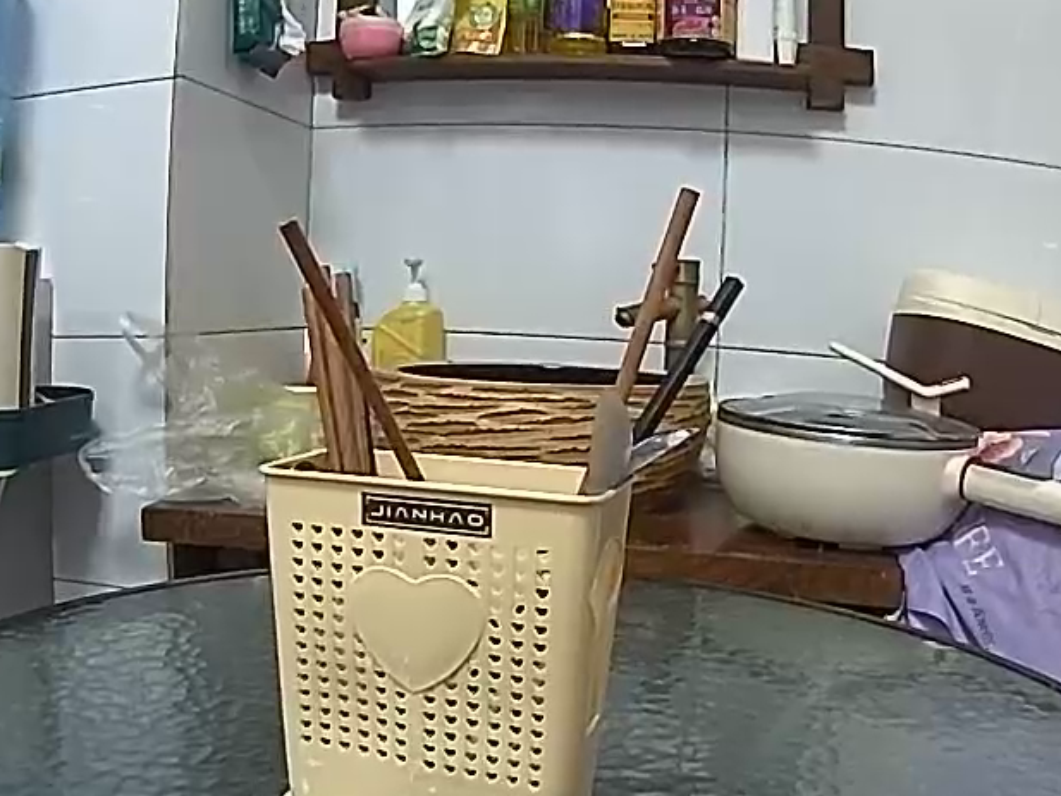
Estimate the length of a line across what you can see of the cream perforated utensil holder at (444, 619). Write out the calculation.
Real size: about 13.6 cm
Edges: (277, 642), (607, 673)
Size in the image = sqrt((607 - 277)^2 + (673 - 642)^2) = 331 px
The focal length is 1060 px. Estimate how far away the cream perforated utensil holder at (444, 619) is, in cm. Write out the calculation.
Distance = focal length * real size / size in the image = 1060 * 13.6 / 331 = 43.6 cm
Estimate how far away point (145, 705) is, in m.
0.578
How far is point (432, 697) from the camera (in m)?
0.417
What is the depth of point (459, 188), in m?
1.428
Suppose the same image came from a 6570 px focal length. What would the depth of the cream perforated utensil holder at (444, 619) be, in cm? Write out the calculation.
Distance = focal length * real size / size in the image = 6570 * 13.6 / 331 = 269.9 cm
